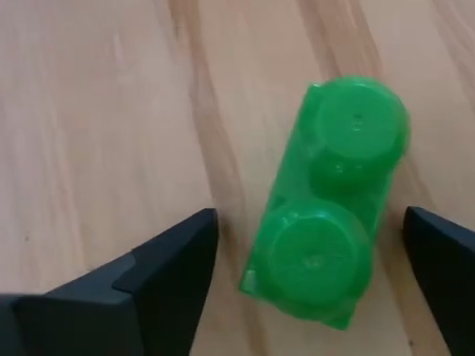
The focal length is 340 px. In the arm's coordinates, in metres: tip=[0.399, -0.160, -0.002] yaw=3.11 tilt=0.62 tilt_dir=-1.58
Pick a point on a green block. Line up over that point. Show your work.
Green block: pixel (308, 270)
Going straight down, the gripper lands at: (310, 228)
Gap right in the image: about -0.003 m
Gap up in the image: about -0.013 m
Image right, in the arm's axes = (cos(yaw), sin(yaw)) = (cos(3.11), sin(3.11)) = (-1.000, 0.032)
Image up, in the arm's axes = (-sin(yaw), cos(yaw)) = (-0.032, -1.000)
Move = gap right * image right + gap up * image up = -0.003 * (-1.000, 0.032) + (-0.013) * (-0.032, -1.000) = (0.003, 0.013) m
Target = tip + move = (0.399, -0.160) + (0.003, 0.013) = (0.402, -0.147) m
Distance to move = sqrt(0.003^2 + 0.013^2) = 0.013 m
Lined up before moving (within 0.02 m)? 0.013 < 0.02, so yes
